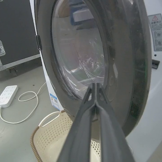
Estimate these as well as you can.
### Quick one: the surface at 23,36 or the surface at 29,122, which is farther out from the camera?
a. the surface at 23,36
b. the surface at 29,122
a. the surface at 23,36

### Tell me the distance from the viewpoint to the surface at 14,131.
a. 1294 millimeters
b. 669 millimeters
b. 669 millimeters

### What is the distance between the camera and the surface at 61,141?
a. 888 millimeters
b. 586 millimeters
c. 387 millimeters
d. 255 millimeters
b. 586 millimeters

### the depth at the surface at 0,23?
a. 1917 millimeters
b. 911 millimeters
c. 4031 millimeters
b. 911 millimeters

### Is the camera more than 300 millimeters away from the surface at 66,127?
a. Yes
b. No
a. Yes

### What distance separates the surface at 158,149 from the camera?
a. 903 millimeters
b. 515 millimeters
b. 515 millimeters

